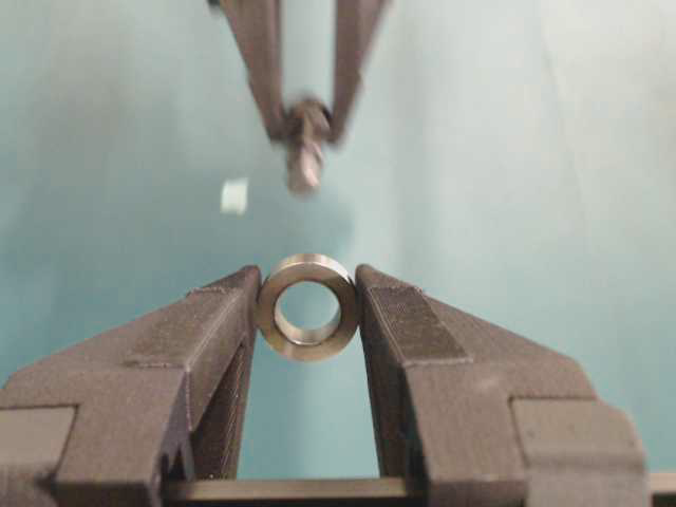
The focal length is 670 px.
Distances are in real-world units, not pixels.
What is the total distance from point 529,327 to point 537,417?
26.7 cm

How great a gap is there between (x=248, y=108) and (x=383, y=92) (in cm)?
7.9

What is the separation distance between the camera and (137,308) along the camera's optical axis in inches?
12.37

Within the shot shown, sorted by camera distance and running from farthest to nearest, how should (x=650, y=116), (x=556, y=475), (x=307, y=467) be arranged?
(x=650, y=116)
(x=307, y=467)
(x=556, y=475)

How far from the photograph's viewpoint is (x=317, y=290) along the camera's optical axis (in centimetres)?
33.7

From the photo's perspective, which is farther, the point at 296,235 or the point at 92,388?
the point at 296,235

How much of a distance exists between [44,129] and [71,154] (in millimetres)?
23

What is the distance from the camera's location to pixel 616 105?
1.315ft

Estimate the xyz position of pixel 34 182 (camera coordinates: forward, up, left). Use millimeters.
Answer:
(341, 34, 148)

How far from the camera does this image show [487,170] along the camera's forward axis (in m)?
0.367

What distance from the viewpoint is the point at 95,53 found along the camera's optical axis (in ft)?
1.258

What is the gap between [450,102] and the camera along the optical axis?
0.389 meters

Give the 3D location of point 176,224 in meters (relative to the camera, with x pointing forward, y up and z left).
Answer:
(0.335, 0.013, 0.074)

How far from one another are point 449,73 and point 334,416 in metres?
0.214

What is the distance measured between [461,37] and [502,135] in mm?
78

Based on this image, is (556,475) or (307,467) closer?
(556,475)

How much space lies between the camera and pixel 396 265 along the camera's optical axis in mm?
337

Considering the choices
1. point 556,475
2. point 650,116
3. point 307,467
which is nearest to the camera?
point 556,475

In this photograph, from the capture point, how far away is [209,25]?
402 millimetres

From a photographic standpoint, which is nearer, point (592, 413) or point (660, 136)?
point (592, 413)

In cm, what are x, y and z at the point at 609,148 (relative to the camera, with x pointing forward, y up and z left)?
(38.4, 5.8, -16.3)

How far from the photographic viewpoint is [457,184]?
0.361 m

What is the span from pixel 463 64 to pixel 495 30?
41 millimetres
